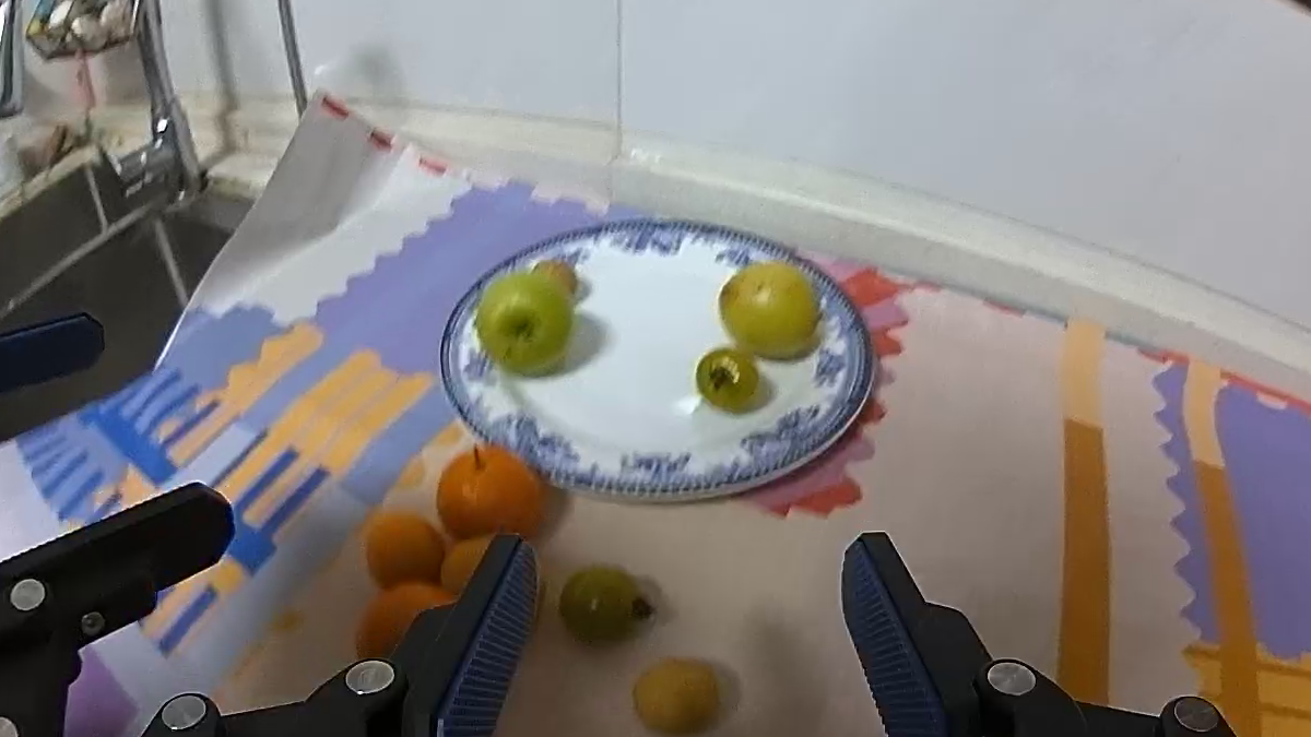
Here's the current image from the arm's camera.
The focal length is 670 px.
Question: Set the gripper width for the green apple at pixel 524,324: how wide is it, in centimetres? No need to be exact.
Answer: Maybe 5 cm.

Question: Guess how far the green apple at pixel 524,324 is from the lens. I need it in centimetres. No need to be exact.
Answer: 30 cm or so.

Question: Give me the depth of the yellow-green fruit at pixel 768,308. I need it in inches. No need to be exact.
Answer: It's about 12 in away.

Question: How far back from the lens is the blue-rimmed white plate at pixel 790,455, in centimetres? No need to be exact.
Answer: It's roughly 28 cm from the lens.

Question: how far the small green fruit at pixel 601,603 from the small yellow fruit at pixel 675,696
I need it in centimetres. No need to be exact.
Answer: 4 cm or so.

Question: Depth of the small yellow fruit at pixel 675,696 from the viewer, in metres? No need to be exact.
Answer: Approximately 0.19 m.

